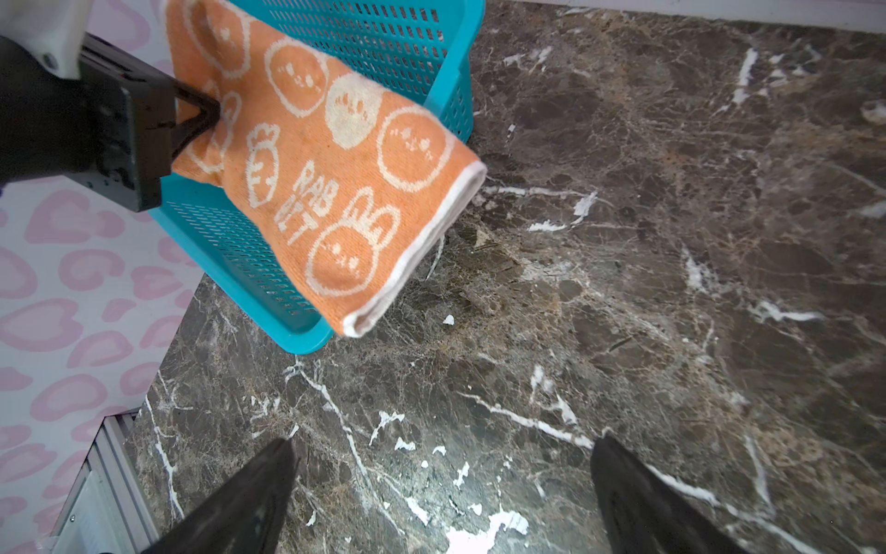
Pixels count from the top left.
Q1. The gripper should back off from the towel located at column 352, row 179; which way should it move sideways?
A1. Right.

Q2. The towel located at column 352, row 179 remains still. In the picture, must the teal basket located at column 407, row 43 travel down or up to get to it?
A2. Down.

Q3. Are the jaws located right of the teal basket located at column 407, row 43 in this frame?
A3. Yep.

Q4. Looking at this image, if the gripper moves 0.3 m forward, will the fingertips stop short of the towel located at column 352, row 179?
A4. Nope.

